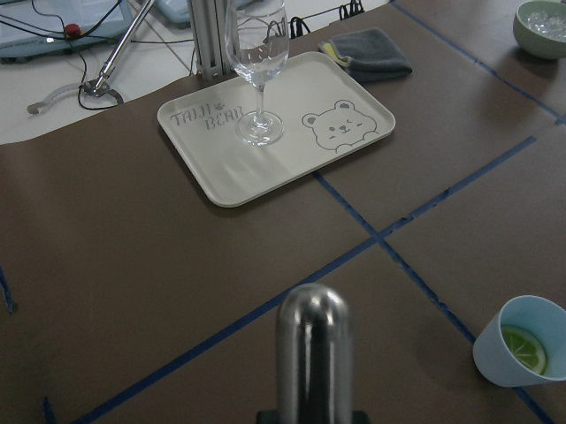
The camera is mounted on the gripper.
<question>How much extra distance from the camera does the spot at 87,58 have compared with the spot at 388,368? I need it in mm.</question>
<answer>433 millimeters</answer>
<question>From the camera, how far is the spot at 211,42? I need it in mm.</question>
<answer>621 millimeters</answer>
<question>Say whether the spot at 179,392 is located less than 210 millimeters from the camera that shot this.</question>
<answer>no</answer>
